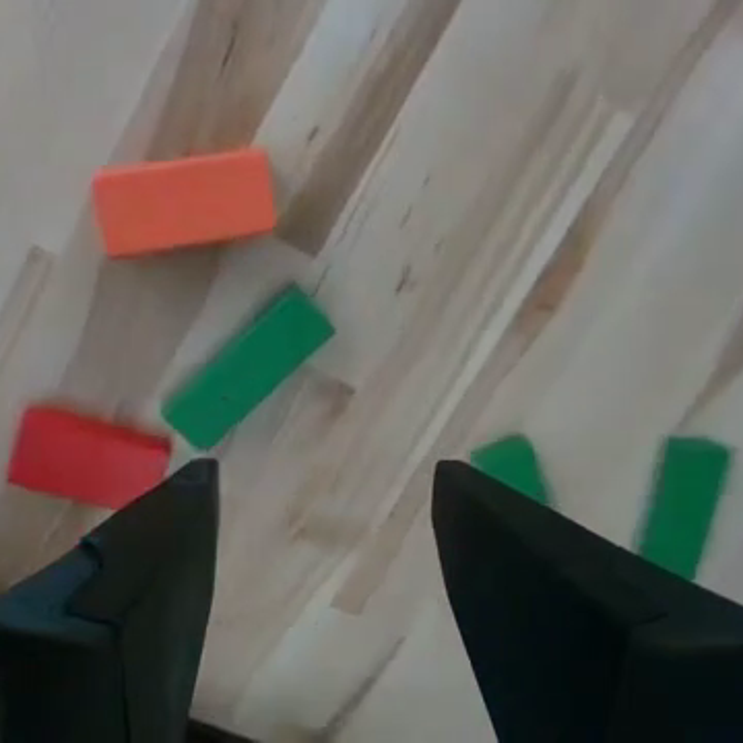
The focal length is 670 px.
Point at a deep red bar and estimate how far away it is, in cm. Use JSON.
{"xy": [89, 455], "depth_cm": 27.1}
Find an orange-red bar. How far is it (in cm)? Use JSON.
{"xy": [184, 199], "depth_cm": 23.4}
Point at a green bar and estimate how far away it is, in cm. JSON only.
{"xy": [248, 366], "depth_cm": 26.8}
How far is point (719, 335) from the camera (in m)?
0.310
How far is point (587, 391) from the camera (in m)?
0.309
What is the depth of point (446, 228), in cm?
27.8
